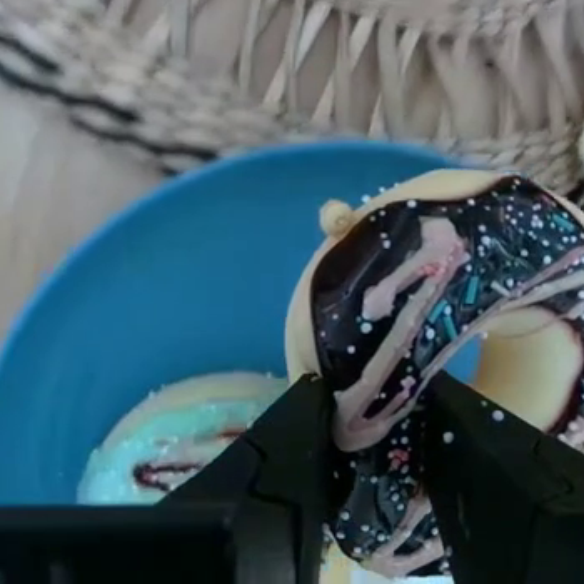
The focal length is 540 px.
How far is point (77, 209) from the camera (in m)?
0.158
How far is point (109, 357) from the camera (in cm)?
15.9
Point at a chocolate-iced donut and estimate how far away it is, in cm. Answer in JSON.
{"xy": [468, 259], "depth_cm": 9.4}
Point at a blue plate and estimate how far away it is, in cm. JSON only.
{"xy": [159, 307], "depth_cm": 16.0}
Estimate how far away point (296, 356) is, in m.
0.105
